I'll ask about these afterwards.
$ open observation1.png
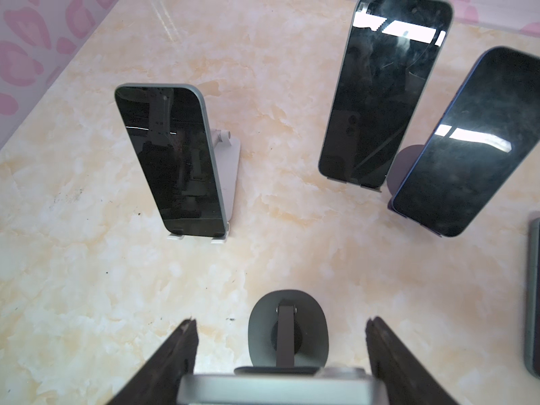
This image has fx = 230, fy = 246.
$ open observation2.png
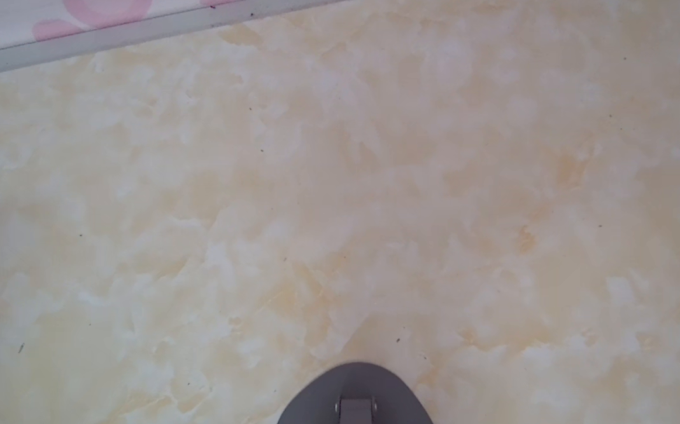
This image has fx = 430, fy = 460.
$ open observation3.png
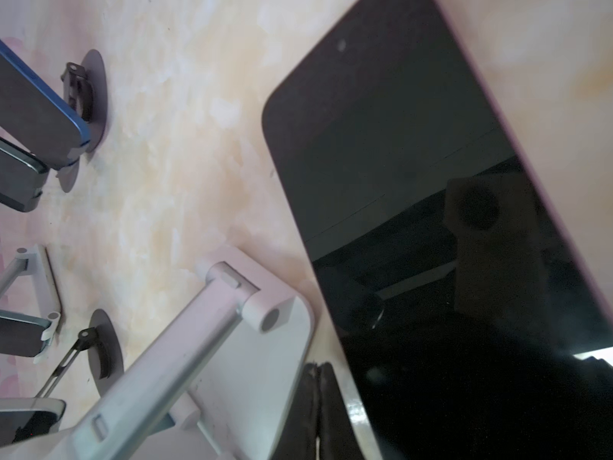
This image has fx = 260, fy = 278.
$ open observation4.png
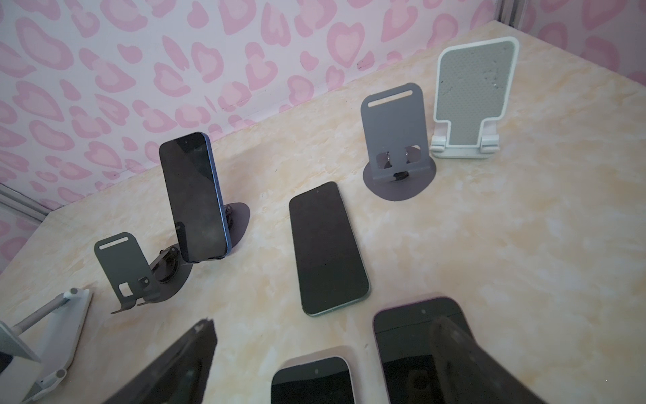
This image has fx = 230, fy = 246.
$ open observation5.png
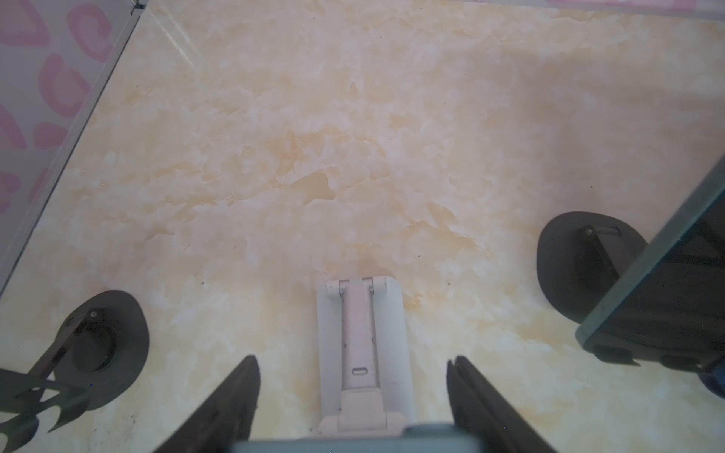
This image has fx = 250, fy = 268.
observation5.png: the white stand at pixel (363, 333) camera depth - 0.157 meters.
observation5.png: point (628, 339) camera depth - 0.142 meters.
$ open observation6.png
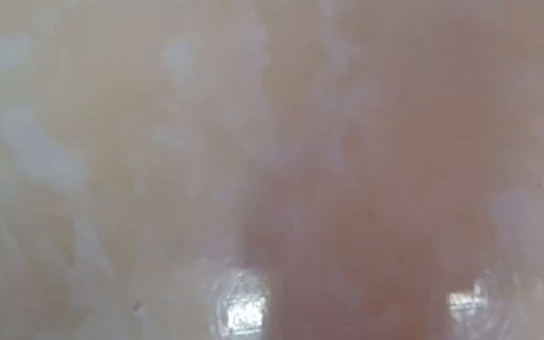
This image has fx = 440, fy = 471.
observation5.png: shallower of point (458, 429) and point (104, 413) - Point (458, 429).
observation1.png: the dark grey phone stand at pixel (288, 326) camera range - 0.212 meters.
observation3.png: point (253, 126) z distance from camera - 0.127 meters.
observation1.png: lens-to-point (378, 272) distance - 0.239 meters.
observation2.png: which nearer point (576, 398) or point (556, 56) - Point (576, 398).
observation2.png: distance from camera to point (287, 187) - 0.257 meters.
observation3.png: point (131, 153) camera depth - 0.204 meters.
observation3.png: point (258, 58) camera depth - 0.123 meters.
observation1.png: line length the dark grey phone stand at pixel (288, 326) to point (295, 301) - 0.033 meters.
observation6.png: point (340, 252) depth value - 0.119 meters.
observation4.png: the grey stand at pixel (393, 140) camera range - 0.229 meters.
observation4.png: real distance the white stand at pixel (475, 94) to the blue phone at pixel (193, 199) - 0.336 meters.
